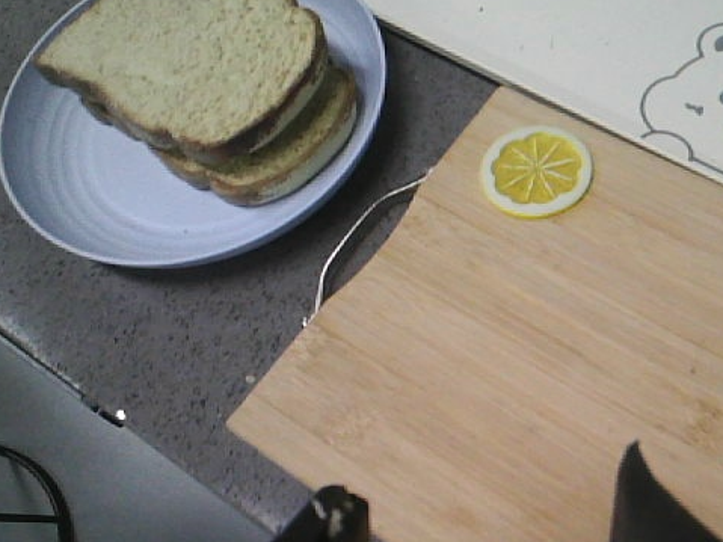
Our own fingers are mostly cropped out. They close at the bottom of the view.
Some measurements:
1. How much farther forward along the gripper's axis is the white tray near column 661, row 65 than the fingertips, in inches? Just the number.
14.1
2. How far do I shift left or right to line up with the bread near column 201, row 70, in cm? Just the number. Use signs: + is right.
-14.7
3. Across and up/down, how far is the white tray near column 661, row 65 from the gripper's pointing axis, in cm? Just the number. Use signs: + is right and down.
(10.4, -6.3)
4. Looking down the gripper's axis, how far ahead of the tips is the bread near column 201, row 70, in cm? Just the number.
31.7
